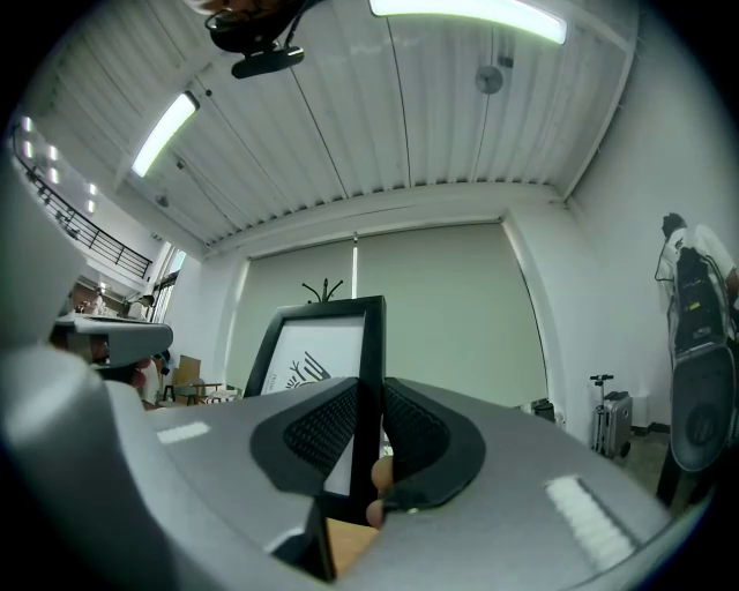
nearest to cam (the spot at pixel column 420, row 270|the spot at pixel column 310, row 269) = spot at pixel column 420, row 270
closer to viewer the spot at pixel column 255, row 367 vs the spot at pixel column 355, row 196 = spot at pixel column 255, row 367
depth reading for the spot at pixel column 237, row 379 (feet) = 6
